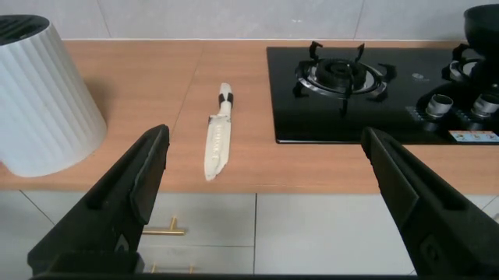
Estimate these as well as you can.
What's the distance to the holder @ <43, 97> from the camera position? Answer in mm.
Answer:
348 mm
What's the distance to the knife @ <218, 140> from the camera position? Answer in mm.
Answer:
435 mm
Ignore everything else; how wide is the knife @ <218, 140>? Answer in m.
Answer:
0.040 m
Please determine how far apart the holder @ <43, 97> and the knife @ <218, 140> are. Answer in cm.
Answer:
25.5 cm
